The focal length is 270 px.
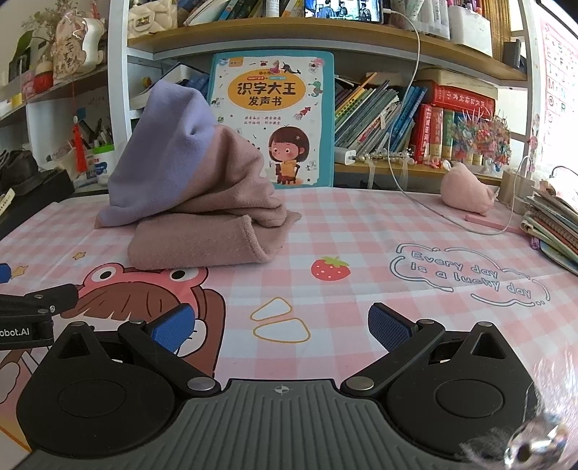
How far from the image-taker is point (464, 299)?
0.675 ft

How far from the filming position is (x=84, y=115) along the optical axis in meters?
0.683

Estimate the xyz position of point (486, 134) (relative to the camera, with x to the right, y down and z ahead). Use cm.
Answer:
(47.6, -24.8, 45.4)

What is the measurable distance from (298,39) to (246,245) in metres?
0.495

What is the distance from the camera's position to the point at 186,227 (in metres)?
0.306

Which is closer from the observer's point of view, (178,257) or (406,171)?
(178,257)

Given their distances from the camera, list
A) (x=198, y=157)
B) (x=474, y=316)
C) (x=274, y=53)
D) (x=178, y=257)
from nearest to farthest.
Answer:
1. (x=474, y=316)
2. (x=178, y=257)
3. (x=198, y=157)
4. (x=274, y=53)

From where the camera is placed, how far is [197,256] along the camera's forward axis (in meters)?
0.243

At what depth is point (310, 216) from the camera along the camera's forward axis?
0.370 metres

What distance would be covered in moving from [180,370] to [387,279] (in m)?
0.220

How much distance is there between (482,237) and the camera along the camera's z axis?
31.4 centimetres

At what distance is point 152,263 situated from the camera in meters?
0.244

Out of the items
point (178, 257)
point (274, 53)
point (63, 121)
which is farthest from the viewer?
point (63, 121)

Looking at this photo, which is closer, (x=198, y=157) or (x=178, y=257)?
(x=178, y=257)

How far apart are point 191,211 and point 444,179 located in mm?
424

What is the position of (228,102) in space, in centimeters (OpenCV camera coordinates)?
(-10.0, -26.5, 45.8)

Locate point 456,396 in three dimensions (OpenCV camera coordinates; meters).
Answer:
(0.038, 0.033, 0.042)

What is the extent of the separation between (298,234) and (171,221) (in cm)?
16.1

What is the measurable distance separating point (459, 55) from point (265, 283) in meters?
0.602

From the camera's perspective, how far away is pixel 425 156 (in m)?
0.527

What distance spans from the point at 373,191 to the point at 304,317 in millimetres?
346

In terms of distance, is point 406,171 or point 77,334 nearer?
point 77,334

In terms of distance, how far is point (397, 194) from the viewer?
0.462 metres
